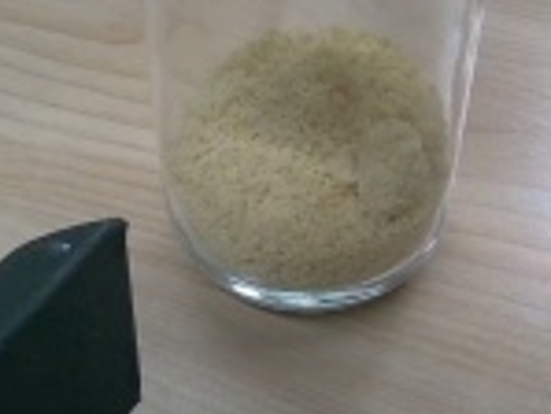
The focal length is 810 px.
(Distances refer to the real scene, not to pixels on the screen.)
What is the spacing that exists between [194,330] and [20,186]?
0.204 ft

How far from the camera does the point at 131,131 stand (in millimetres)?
216

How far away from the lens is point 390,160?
14.1 centimetres

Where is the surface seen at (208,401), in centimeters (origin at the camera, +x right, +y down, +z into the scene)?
(-1.2, 3.7, 15.4)

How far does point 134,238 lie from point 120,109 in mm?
50

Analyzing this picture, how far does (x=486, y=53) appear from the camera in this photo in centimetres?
24.3

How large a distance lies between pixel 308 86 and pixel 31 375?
6.7cm

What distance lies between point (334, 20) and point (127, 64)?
0.434ft

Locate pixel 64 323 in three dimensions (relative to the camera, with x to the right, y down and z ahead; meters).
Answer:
(-0.020, 0.011, 0.082)

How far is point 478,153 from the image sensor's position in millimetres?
208

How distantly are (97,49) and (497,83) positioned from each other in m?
0.118

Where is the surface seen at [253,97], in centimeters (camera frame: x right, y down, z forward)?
(-0.3, -1.8, 13.2)

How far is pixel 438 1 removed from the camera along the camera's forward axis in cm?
11.9

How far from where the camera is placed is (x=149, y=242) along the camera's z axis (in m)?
0.187

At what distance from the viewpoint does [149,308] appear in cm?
17.2

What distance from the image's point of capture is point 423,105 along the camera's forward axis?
0.135 meters

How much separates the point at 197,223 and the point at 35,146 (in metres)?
0.069

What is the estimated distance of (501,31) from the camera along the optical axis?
0.833ft
